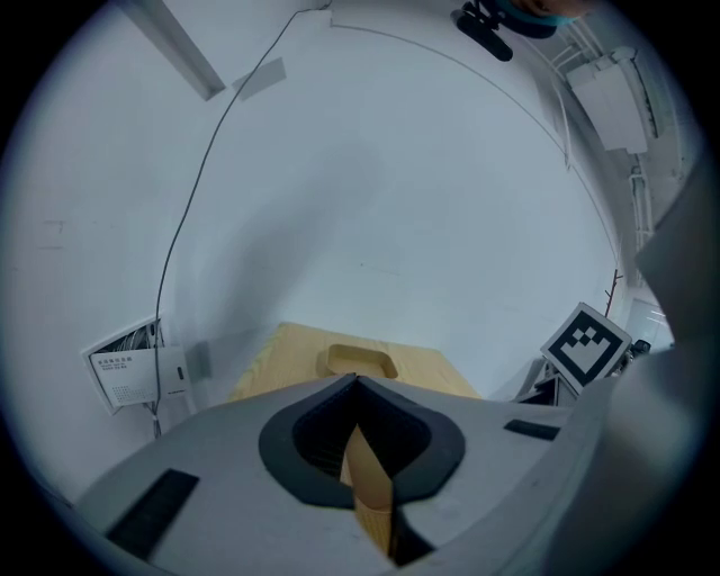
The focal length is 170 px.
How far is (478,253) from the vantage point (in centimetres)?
56.9

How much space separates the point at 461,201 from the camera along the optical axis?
52.0 centimetres

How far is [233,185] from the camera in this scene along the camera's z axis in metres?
0.42

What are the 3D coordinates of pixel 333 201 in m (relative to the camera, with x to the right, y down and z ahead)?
(-0.078, -0.262, 0.480)

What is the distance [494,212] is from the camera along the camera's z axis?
0.54 metres

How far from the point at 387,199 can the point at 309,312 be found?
1.444ft

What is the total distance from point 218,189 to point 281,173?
227 mm

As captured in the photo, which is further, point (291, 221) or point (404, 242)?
point (404, 242)

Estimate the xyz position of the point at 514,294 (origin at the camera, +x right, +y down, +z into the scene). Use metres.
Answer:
(0.727, 0.028, 0.633)

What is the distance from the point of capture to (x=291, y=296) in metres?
0.53

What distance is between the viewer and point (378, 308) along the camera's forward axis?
1.863 feet

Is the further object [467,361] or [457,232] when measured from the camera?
[467,361]

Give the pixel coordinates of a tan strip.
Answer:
[367, 486]

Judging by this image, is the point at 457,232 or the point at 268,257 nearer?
the point at 268,257

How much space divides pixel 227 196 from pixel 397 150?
0.57 meters

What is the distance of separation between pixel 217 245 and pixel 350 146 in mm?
538

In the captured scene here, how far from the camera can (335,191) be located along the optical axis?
47.4 centimetres

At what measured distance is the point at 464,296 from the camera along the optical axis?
0.60 m
